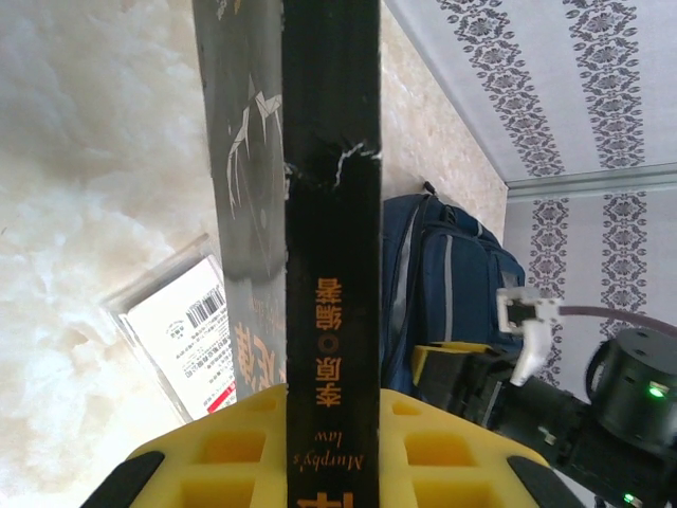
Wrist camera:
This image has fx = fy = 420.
Question: Give a pixel on any bag, and its distance along the optical axis in centimetres.
Answer: (444, 280), 44.4 cm

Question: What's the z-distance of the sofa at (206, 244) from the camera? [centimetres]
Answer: not in view

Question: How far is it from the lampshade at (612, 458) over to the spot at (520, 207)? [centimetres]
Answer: lampshade not visible

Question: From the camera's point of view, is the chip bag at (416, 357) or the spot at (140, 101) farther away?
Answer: not in this picture

